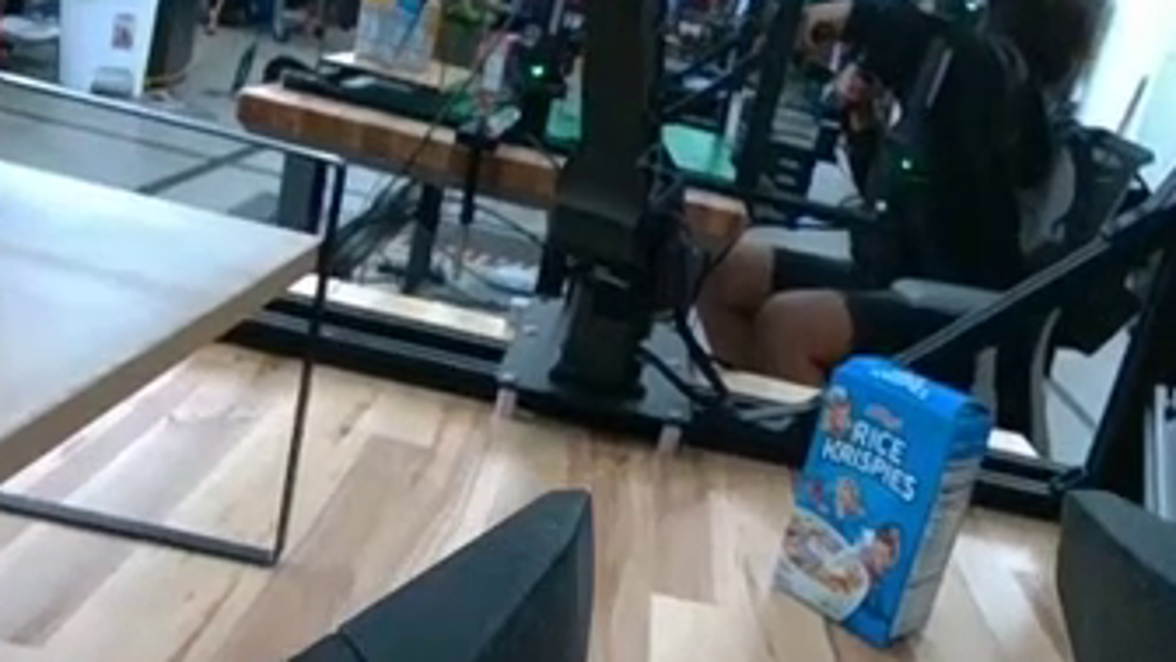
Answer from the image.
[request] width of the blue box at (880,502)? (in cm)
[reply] About 8.1 centimeters.
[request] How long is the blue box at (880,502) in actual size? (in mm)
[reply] About 131 millimeters.
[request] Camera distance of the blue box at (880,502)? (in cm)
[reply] About 54.8 centimeters.
